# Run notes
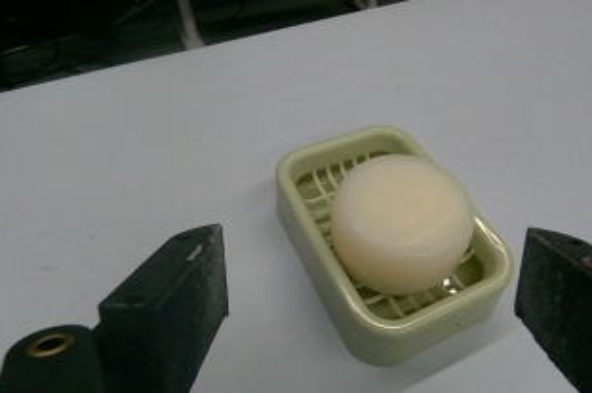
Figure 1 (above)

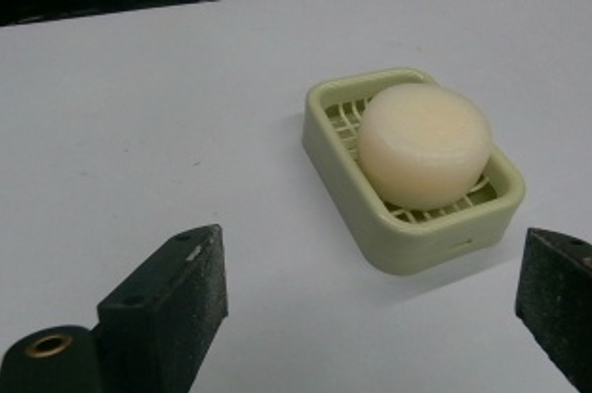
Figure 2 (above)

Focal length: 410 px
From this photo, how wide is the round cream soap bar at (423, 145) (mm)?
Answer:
64
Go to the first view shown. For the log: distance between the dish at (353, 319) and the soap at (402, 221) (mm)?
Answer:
48
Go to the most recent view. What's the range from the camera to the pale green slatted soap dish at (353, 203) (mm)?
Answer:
209
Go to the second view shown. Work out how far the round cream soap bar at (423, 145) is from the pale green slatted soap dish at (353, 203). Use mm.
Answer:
45
